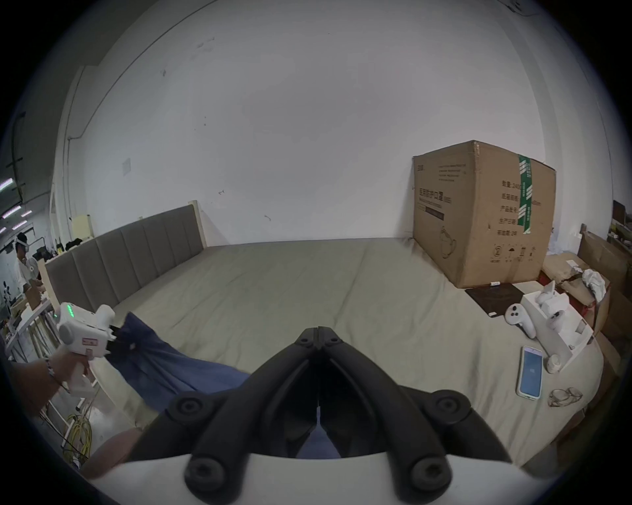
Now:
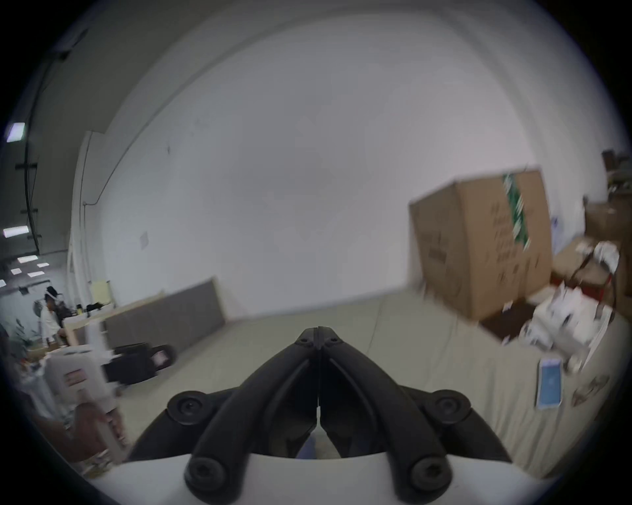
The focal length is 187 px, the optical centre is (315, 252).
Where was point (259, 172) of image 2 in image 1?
[259, 95]
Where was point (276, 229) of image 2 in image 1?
[267, 155]
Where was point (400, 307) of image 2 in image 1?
[386, 256]
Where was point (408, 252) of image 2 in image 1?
[403, 204]
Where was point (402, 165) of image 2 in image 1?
[415, 116]
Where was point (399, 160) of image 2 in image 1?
[414, 111]
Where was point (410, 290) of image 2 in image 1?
[399, 241]
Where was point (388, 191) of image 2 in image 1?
[396, 138]
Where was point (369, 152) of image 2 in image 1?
[384, 95]
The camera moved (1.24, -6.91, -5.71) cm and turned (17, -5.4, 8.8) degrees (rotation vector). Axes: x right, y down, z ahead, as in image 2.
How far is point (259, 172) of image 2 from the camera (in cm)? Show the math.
In image 1: (259, 95)
Lens distortion: too large to triangulate
Depth ≈ 122.2 cm
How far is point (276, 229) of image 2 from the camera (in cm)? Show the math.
In image 1: (267, 155)
Lens distortion: too large to triangulate
Depth ≈ 124.6 cm
